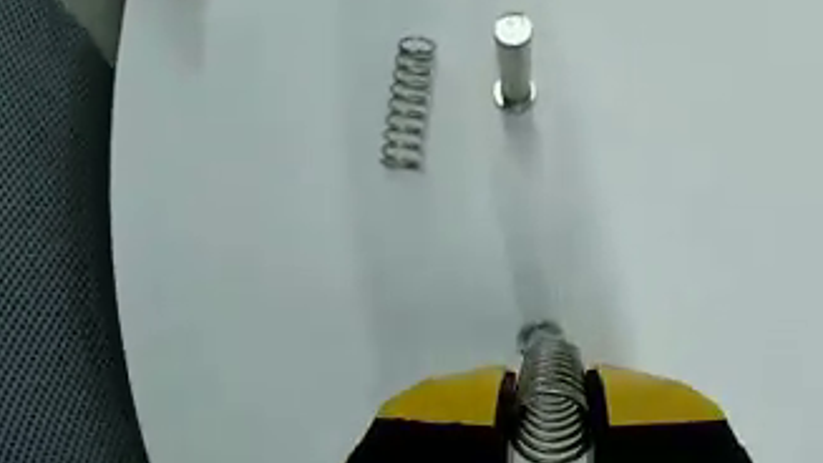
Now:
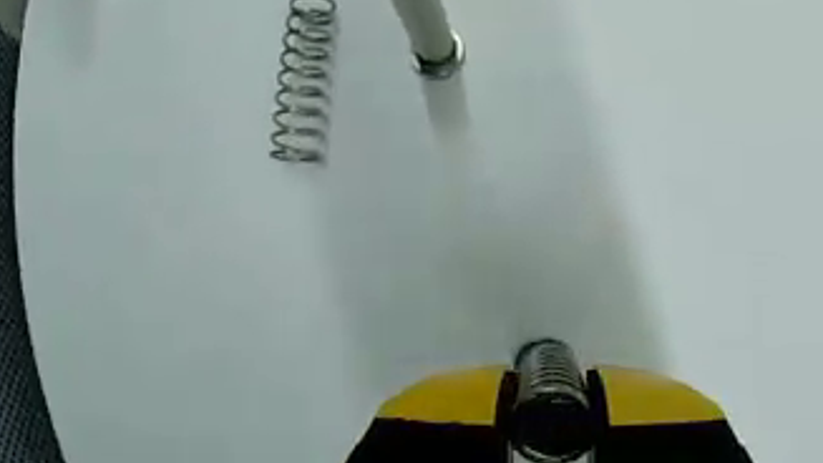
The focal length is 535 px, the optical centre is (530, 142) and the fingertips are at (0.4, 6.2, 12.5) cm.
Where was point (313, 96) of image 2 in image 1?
[417, 119]
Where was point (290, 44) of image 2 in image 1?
[399, 76]
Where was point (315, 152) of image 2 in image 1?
[416, 162]
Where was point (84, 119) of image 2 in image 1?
[191, 120]
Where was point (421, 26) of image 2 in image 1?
[509, 71]
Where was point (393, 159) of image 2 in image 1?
[477, 175]
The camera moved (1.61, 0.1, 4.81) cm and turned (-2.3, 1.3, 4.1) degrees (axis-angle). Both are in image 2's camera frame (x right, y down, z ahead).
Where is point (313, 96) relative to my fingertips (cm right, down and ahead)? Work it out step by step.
In image 1: (417, 119)
Lens distortion: too large to triangulate
Depth by eye ≈ 15.7 cm
Right of the camera ≈ -6.8 cm
Down from the camera ≈ -1.4 cm
From the fingertips = (right, down, depth) − fingertips = (-6.8, -1.4, 15.7) − (0.4, 6.2, 12.5) = (-7.2, -7.6, 3.2) cm
Would closing now pinch that exact spot? no
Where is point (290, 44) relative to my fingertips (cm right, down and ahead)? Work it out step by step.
In image 1: (399, 76)
Lens distortion: too large to triangulate
Depth by eye ≈ 16.1 cm
Right of the camera ≈ -7.9 cm
Down from the camera ≈ -3.2 cm
From the fingertips = (right, down, depth) − fingertips = (-7.9, -3.2, 16.1) − (0.4, 6.2, 12.5) = (-8.3, -9.4, 3.6) cm
Would closing now pinch that exact spot? no
